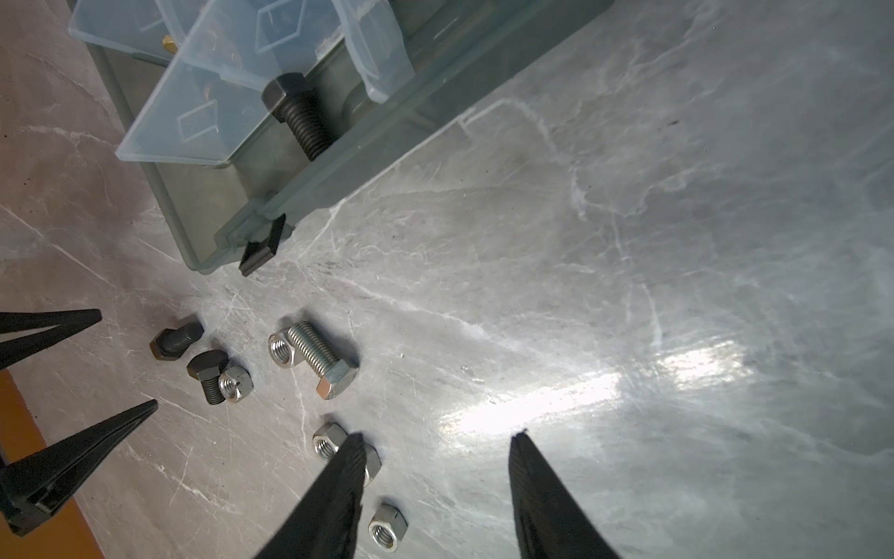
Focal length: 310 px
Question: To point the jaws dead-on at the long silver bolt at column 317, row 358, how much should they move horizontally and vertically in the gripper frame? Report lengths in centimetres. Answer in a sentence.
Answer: The in-plane displacement from the gripper axis to the long silver bolt at column 317, row 358 amounts to 7.8 centimetres to the left and 4.6 centimetres down.

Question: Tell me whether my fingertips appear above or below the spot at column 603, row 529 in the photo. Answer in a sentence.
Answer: The fingertips appear above the spot at column 603, row 529 in the photo.

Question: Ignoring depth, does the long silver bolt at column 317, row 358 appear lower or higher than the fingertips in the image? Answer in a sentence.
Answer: The long silver bolt at column 317, row 358 is higher in the image.

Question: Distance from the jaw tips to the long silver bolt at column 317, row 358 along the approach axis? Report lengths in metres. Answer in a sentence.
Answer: The approach depth from the fingertips to the long silver bolt at column 317, row 358 is about 0.092 metres.

